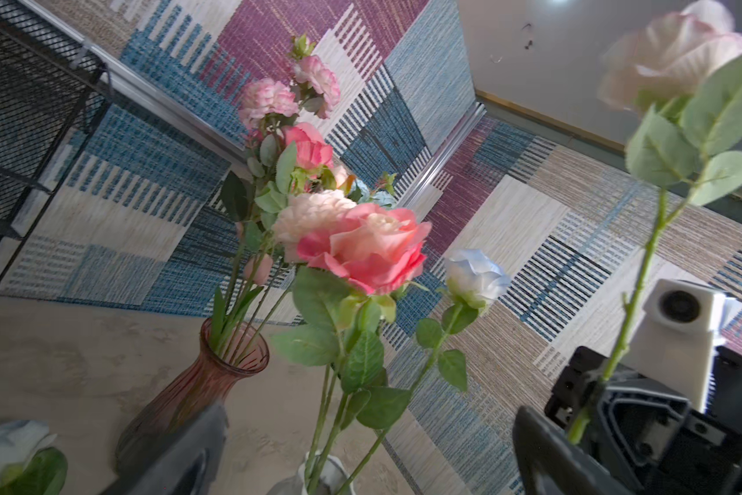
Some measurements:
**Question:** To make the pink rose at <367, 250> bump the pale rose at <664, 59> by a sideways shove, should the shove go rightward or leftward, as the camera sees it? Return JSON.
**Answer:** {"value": "rightward"}

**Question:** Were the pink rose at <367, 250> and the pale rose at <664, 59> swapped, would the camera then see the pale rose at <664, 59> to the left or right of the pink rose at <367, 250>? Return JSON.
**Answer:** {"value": "left"}

